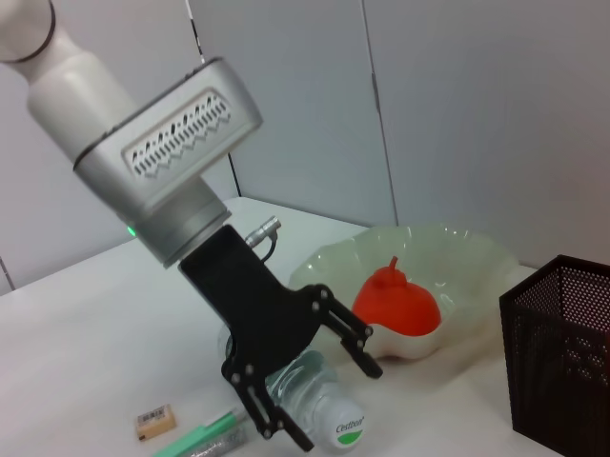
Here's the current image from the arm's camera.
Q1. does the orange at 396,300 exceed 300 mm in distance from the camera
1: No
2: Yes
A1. 2: Yes

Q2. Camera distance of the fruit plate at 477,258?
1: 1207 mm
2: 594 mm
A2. 2: 594 mm

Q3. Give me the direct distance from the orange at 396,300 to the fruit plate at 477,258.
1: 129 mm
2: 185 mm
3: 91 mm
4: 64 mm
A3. 1: 129 mm

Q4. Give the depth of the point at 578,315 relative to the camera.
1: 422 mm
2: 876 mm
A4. 1: 422 mm

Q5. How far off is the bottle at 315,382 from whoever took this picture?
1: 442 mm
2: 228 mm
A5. 1: 442 mm

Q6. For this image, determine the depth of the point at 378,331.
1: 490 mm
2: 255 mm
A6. 1: 490 mm

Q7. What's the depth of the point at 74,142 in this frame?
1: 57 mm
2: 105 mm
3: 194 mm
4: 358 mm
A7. 4: 358 mm

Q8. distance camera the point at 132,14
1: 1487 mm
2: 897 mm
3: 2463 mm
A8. 2: 897 mm

